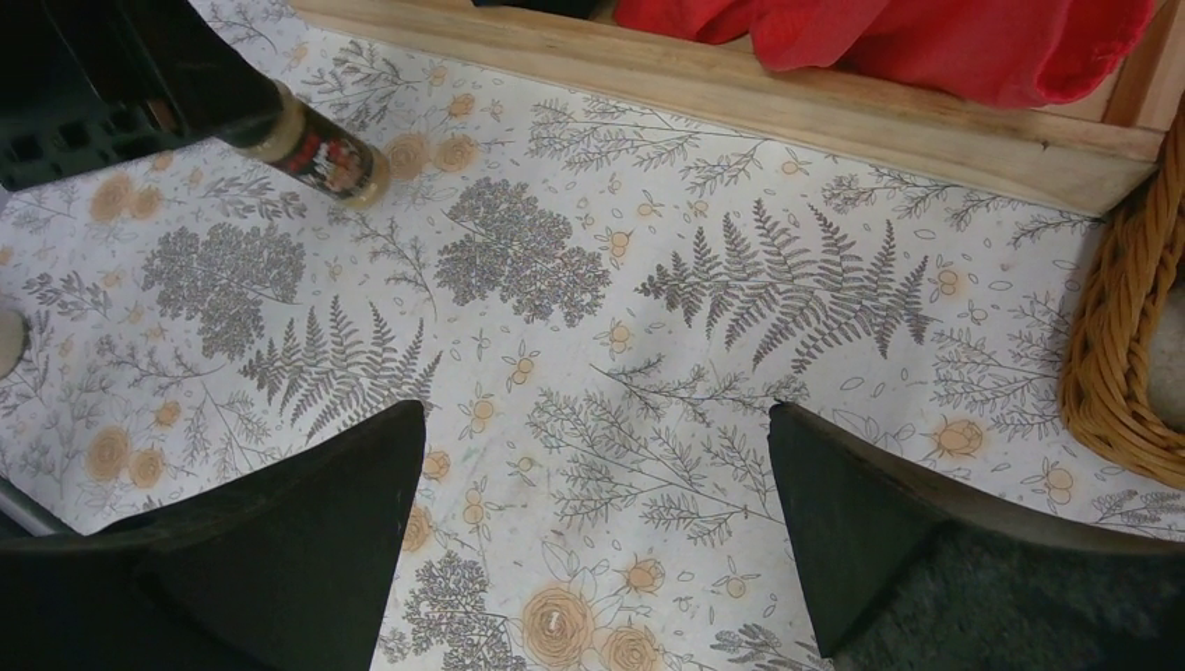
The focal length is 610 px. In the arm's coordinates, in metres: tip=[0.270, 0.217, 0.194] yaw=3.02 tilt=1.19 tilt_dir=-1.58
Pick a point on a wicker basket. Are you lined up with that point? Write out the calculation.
Wicker basket: pixel (1108, 415)
Going straight down, the gripper lands at: (691, 472)
Offset right in the image ≈ 0.168 m
Offset up in the image ≈ 0.015 m
Image right, in the arm's axes = (cos(yaw), sin(yaw)) = (cos(3.02), sin(3.02)) = (-0.993, 0.121)
Image up, in the arm's axes = (-sin(yaw), cos(yaw)) = (-0.121, -0.993)
Move = offset right * image right + offset up * image up = 0.168 * (-0.993, 0.121) + 0.015 * (-0.121, -0.993) = (-0.169, 0.005) m
Goal = tip + move = (0.270, 0.217) + (-0.169, 0.005) = (0.101, 0.222) m
Distance to move = sqrt((-0.169)^2 + 0.005^2) = 0.169 m
Lined up (within 0.02 m)? 0.169 >= 0.02, so no
